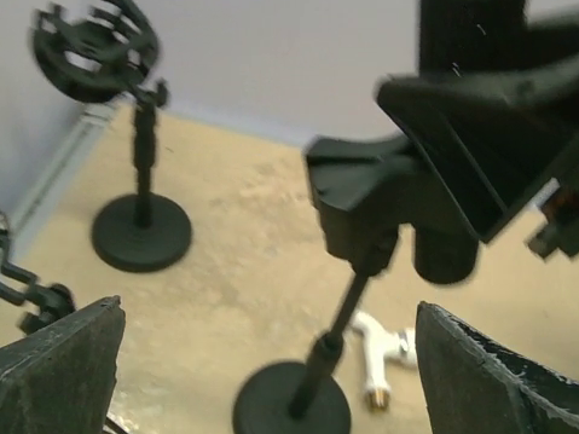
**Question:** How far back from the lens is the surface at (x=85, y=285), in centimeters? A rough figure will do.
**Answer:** 52

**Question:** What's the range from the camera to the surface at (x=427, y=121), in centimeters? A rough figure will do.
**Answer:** 20

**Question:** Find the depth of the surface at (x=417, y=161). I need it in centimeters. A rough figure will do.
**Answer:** 23

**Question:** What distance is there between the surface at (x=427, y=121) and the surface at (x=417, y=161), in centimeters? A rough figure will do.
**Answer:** 3

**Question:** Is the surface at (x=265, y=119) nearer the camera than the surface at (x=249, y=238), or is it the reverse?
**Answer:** surface at (x=249, y=238)

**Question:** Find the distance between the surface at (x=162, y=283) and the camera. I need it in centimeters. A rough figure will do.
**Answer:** 55

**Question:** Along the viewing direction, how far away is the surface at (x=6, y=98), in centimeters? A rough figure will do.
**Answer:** 56

